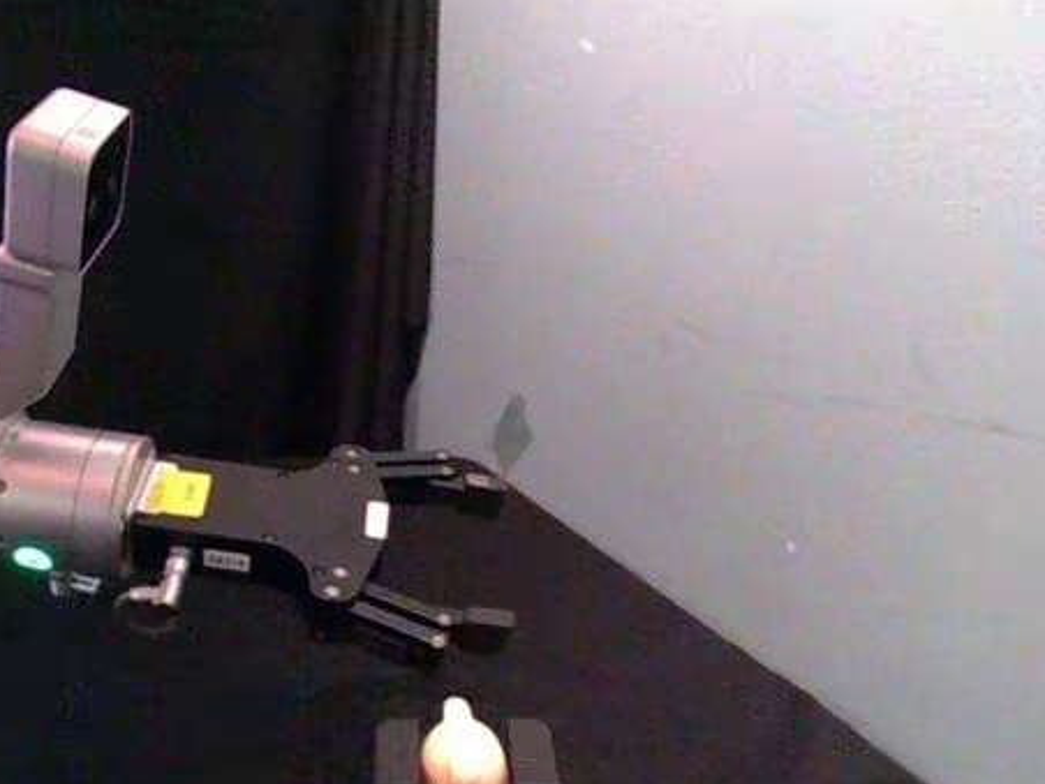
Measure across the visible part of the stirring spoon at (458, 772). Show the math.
Physical span ≈ 1.5 cm
Opposite edges: (419, 772), (509, 772)
Apparent span = 509 − 419 = 90 px
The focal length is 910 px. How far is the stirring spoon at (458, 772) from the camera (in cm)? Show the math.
Distance from the camera = focal length × physical span / apparent span = 910 × 1.5 / 90 = 15.2 cm
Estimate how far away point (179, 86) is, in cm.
87.8
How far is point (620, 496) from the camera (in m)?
0.688
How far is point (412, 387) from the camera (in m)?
1.033
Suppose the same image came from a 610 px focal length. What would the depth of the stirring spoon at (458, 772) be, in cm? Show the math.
Distance from the camera = focal length × physical span / apparent span = 610 × 1.5 / 90 = 10.2 cm
